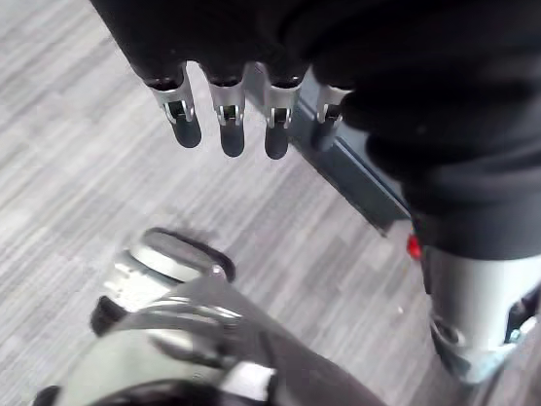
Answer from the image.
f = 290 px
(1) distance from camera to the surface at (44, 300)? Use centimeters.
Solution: 48.2 cm
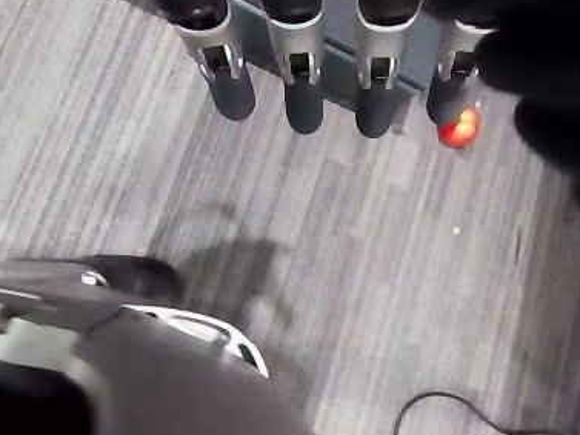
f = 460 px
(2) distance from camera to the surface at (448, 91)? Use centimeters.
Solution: 14.9 cm
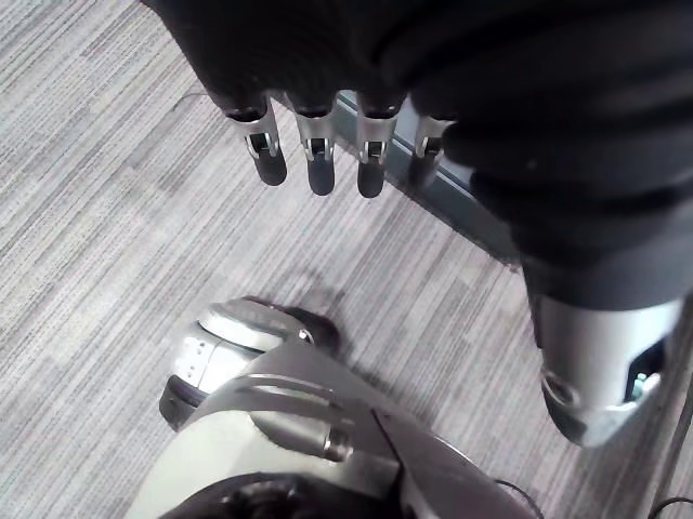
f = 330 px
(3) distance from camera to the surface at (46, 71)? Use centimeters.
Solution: 55.5 cm
